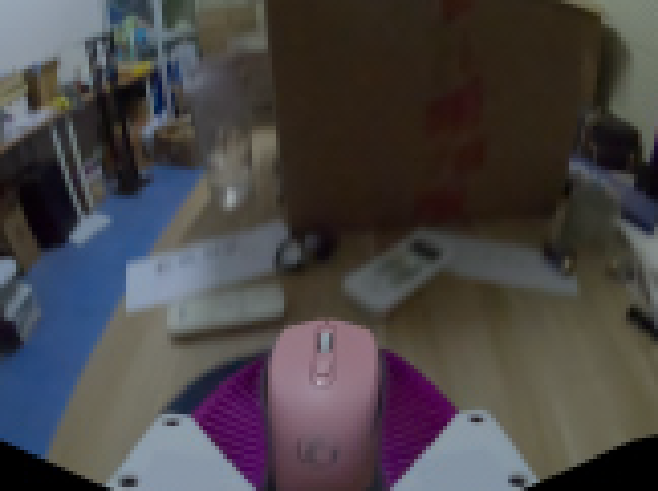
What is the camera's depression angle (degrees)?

37 degrees

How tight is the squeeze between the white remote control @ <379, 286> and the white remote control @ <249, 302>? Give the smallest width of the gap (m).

0.058 metres

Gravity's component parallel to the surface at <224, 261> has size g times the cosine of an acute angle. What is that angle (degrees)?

89 degrees

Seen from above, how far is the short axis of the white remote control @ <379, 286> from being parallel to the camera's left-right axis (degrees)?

51 degrees

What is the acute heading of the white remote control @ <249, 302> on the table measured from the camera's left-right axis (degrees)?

15 degrees

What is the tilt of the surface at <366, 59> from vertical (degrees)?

1 degree

